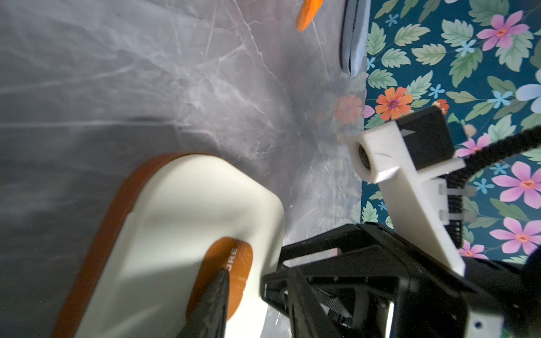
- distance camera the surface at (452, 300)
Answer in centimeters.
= 8.3
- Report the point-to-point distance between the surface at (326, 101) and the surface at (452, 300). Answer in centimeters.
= 24.6
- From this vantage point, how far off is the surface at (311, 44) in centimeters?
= 22.4
